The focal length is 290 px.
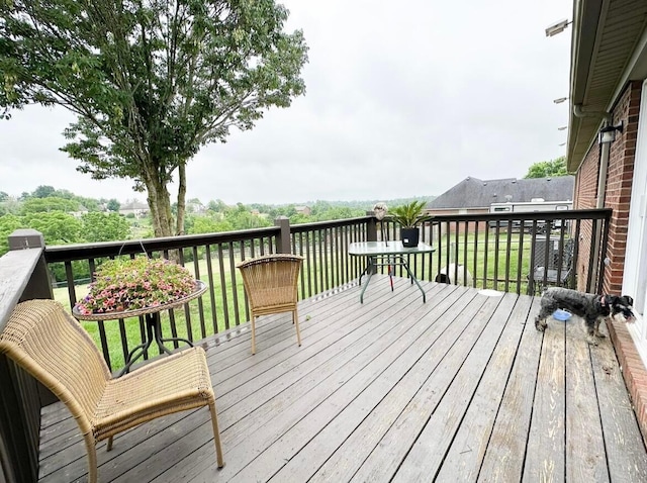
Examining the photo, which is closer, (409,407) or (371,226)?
(409,407)

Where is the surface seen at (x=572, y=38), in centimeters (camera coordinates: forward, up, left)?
(211, 145, -179)

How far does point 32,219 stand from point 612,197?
11649 mm

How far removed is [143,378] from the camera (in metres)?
1.52

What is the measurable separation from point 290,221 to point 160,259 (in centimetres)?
165

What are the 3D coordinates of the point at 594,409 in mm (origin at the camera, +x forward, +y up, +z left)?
(1629, -931, -1502)

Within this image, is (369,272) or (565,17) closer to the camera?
(565,17)

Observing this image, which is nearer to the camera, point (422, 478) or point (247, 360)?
point (422, 478)

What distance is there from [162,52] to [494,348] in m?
8.97

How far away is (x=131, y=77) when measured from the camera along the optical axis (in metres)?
6.88

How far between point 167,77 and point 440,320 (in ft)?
27.3

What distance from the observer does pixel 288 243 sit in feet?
10.8

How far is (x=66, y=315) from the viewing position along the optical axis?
55.1 inches

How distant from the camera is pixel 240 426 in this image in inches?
63.3

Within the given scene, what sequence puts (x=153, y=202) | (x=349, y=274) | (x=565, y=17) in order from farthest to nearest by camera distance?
1. (x=153, y=202)
2. (x=349, y=274)
3. (x=565, y=17)

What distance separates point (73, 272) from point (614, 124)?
5.16 m

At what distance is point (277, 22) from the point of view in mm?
7484

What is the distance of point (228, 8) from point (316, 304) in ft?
23.3

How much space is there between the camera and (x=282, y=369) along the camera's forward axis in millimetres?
2166

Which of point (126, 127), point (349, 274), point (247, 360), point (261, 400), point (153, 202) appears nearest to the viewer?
point (261, 400)

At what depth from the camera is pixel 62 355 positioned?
1.17 metres

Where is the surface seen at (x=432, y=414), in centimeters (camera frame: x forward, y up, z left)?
(164, -97, -60)

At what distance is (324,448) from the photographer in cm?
144
